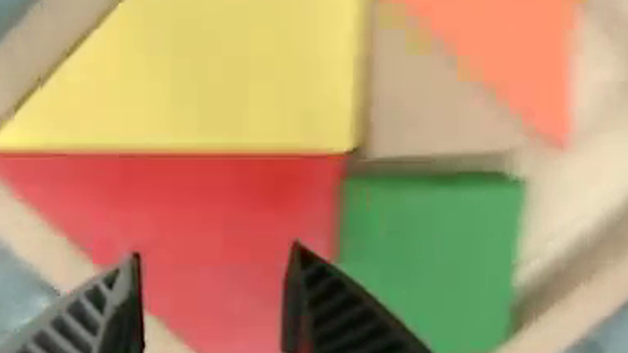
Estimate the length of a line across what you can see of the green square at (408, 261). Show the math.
Actual span ≈ 3.5 cm
Endpoints: (338, 257), (513, 267)
Span in the image = √((513 − 338)² + (267 − 257)²) = 175 px
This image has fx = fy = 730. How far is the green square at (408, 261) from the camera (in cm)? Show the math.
Distance from the camera = focal length × actual span ÷ span in the image = 730 × 3.5 ÷ 175 = 14.6 cm
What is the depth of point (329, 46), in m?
0.133
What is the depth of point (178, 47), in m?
0.133
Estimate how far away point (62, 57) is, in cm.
13.4
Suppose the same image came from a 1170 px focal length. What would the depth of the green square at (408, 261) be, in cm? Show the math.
Distance from the camera = focal length × actual span ÷ span in the image = 1170 × 3.5 ÷ 175 = 23.4 cm
